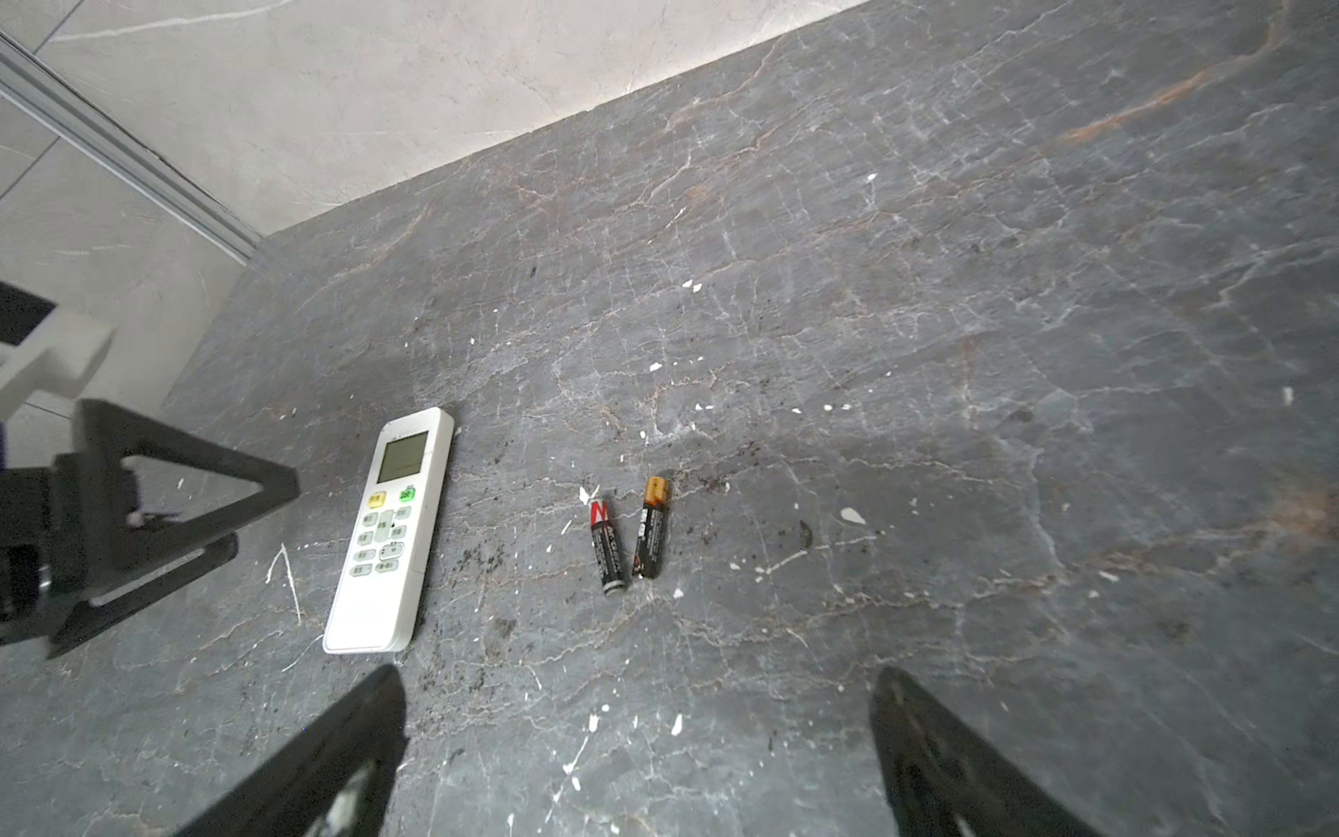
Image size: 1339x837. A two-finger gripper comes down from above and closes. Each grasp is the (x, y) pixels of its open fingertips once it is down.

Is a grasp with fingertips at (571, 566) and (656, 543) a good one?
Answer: No

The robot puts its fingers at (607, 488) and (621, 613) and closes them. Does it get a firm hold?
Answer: Yes

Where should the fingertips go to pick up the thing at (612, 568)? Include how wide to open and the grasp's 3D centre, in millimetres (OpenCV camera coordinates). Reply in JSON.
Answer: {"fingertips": [[603, 468], [621, 642]], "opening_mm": 79, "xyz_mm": [-15, 57, 223]}

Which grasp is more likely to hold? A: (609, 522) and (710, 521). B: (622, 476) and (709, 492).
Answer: B

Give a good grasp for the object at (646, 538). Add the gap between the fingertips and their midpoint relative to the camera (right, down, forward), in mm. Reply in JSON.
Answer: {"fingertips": [[629, 503], [690, 495]], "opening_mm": 31, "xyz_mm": [8, 35, 223]}

